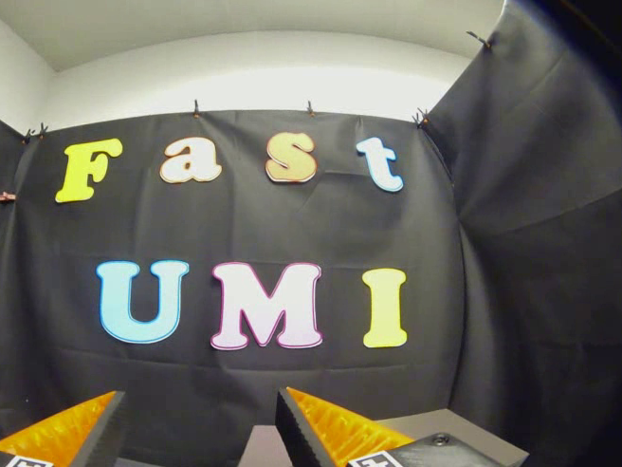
excess range of pixel (x=404, y=139) relative to pixel (x=1, y=275):
58.7 centimeters
pixel (x=152, y=71) depth value:
159.6 centimeters
Euclidean distance pixel (x=6, y=231) to pixel (x=56, y=437):
132.5 centimeters
shallower of pixel (x=371, y=457) and pixel (x=216, y=60):
pixel (x=371, y=457)
proximity winner pixel (x=56, y=437) vs pixel (x=6, y=231):
pixel (x=56, y=437)
